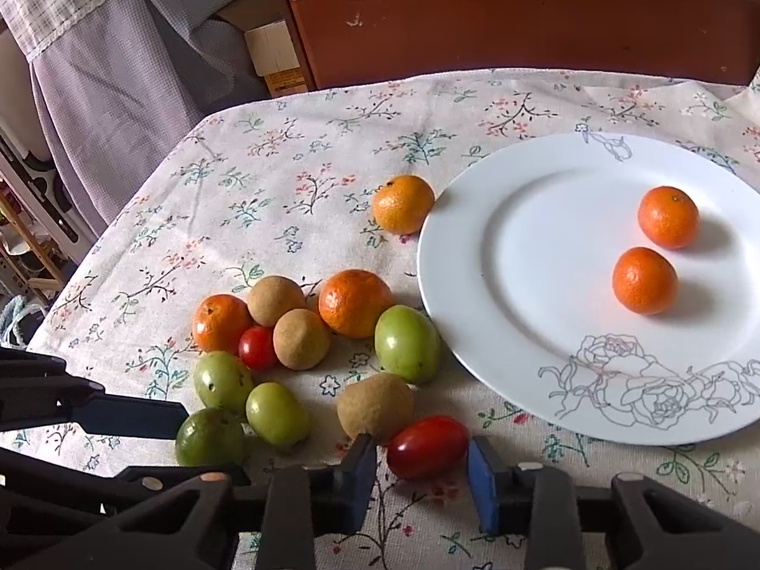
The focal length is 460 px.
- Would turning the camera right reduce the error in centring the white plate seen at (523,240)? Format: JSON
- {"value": "yes"}
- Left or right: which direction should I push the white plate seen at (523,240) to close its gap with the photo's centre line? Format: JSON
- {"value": "left"}
